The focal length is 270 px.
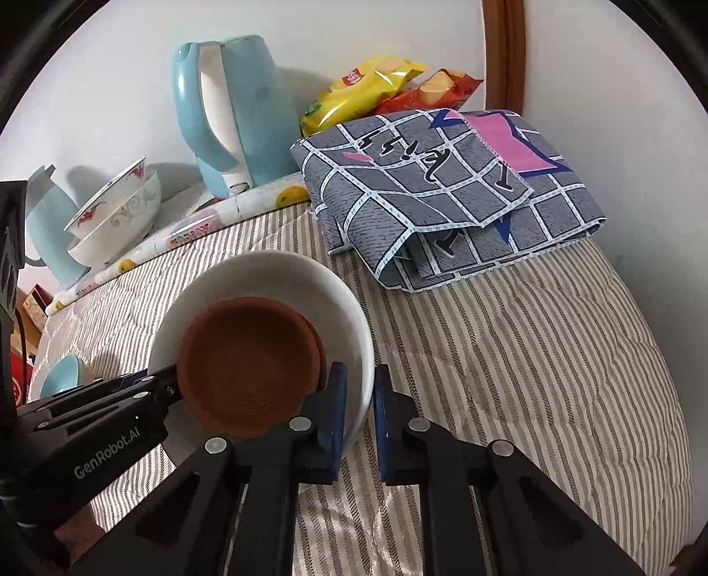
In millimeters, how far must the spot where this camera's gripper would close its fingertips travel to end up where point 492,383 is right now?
84

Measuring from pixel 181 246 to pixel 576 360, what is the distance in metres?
0.407

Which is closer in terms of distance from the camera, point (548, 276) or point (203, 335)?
point (203, 335)

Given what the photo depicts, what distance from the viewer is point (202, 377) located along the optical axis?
0.116 m

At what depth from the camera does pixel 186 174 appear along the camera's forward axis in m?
0.375

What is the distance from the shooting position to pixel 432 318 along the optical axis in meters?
0.178

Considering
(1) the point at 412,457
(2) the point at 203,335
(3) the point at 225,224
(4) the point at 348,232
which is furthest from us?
(3) the point at 225,224

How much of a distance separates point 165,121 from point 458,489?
21.16 inches

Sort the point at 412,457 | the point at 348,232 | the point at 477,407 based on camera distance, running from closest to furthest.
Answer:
the point at 412,457 < the point at 477,407 < the point at 348,232

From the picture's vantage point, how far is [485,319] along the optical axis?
17.3 centimetres

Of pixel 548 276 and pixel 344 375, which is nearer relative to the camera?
pixel 344 375

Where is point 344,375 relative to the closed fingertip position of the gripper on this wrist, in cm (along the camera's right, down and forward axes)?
(-0.7, -0.7, -2.4)

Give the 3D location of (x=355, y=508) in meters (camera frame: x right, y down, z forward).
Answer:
(-0.002, 0.113, 0.117)

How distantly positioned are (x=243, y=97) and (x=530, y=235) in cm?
31.5

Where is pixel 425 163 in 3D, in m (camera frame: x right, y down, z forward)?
(0.058, -0.121, 0.214)

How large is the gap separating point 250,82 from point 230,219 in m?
0.159

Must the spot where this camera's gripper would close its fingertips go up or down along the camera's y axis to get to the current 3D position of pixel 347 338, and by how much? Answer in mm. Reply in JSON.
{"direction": "up", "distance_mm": 19}

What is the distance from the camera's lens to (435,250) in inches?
7.65

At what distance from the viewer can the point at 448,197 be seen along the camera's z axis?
0.199 m

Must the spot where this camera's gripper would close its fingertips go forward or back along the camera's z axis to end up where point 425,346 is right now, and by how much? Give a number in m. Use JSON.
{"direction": "forward", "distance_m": 0.039}

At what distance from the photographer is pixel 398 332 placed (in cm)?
17.6

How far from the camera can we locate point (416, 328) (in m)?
0.176

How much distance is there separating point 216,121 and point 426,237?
0.790 ft

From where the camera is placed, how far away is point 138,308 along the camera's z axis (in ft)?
0.748

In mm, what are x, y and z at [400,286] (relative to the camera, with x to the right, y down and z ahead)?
(27, -10, 180)

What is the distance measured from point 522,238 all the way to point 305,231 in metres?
0.198

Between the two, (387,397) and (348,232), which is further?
(348,232)
